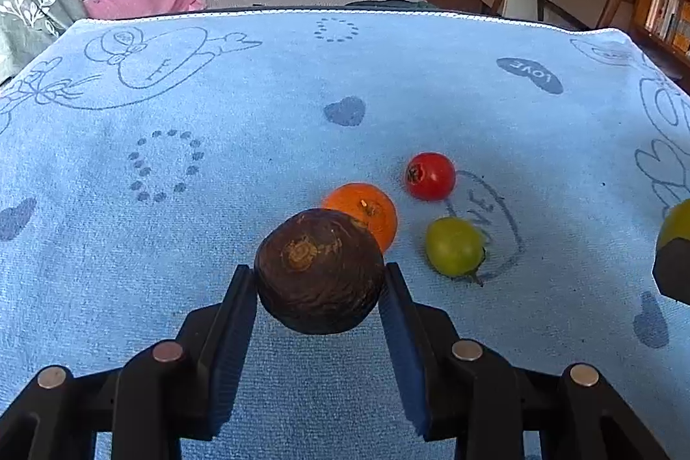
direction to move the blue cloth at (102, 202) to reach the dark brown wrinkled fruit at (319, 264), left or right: right
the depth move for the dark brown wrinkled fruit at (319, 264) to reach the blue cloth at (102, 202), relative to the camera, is farther
